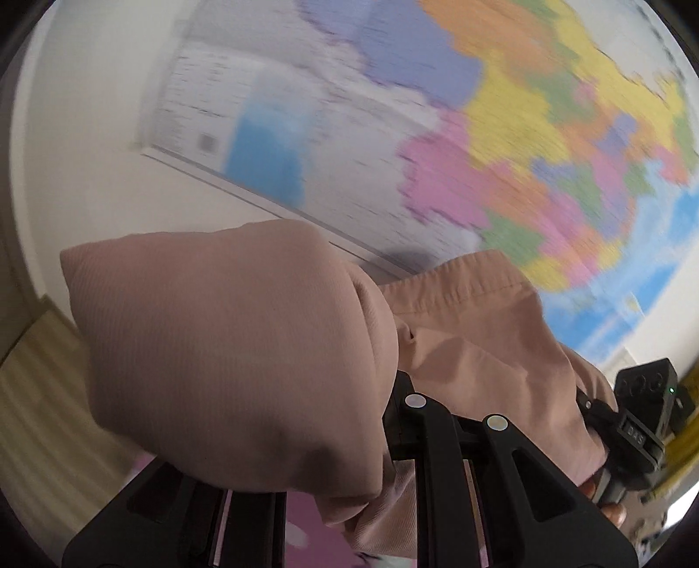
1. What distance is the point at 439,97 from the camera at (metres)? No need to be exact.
0.20 m.
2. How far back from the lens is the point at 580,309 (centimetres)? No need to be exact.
30 cm.
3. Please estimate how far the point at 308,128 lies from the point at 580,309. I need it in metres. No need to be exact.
0.45 m.
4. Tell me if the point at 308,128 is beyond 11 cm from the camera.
Yes.
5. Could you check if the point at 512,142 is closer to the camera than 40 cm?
Yes.
